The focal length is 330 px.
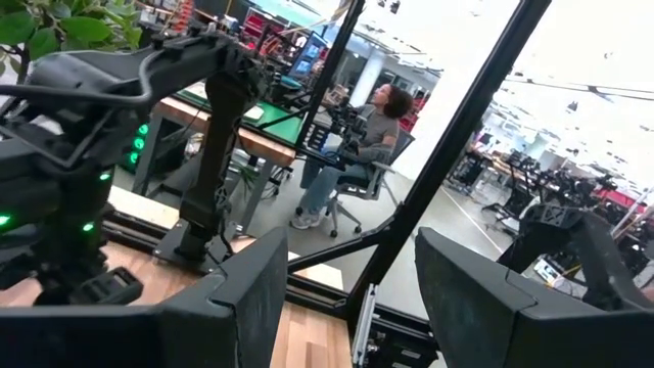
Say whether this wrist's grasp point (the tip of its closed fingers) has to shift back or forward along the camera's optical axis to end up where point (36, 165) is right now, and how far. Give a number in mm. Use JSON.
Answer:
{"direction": "forward", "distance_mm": 124}

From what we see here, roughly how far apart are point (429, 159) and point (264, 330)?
57.2 centimetres

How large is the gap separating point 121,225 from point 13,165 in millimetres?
501

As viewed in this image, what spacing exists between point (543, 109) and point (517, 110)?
1.011 feet

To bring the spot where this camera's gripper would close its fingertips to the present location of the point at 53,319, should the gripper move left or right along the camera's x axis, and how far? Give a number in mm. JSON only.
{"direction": "left", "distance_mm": 39}

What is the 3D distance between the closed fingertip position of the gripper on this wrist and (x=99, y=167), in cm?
24.8

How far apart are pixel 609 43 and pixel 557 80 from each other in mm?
617

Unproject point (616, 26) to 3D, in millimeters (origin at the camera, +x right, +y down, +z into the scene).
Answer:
(3263, -1825, 3724)

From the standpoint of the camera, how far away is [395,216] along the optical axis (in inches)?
25.30

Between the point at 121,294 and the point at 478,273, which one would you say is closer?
the point at 478,273

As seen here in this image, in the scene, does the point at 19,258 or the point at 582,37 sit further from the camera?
the point at 582,37

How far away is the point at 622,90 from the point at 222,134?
198.59 inches

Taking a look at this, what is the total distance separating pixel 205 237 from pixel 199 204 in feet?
0.269

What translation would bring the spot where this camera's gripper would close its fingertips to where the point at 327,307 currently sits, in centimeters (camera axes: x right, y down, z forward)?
(-1.4, 24.2, 60.6)

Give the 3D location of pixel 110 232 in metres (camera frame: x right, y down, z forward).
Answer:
(-0.424, 0.089, 0.636)

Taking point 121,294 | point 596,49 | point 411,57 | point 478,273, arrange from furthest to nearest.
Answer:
point 411,57
point 596,49
point 121,294
point 478,273

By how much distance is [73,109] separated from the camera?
0.246 meters

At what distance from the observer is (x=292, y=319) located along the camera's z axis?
2.162 feet

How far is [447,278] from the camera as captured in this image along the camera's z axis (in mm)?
83

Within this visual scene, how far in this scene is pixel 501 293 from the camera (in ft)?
0.213

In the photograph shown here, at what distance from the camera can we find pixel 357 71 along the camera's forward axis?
518.8 cm

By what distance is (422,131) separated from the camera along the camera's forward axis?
4886 millimetres

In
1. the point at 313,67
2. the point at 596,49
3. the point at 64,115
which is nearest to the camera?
the point at 64,115

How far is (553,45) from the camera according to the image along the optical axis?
4.172m

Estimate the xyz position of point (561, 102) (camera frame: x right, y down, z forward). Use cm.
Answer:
(308.8, -111.8, 435.7)

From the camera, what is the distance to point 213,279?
0.069 meters

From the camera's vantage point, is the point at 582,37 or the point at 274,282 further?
the point at 582,37
